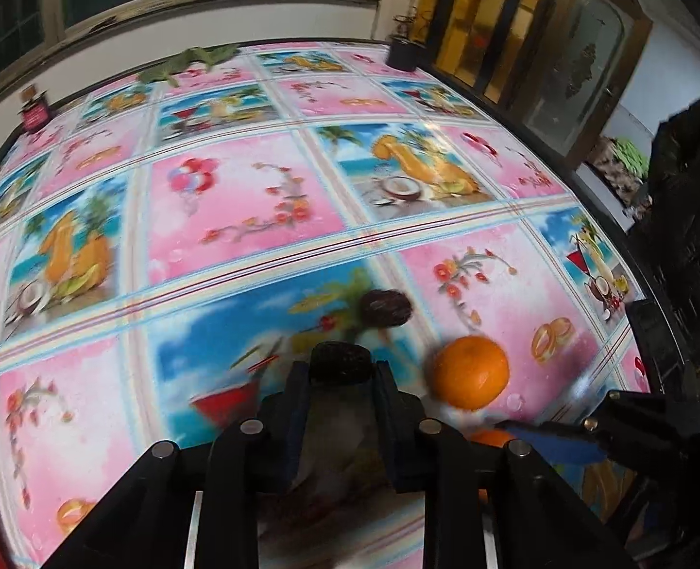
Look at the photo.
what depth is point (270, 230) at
6.9 inches

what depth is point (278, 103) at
10.8 inches

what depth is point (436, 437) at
2.9 inches

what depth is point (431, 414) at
5.2 inches

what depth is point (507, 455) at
2.4 inches

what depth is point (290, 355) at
5.4 inches

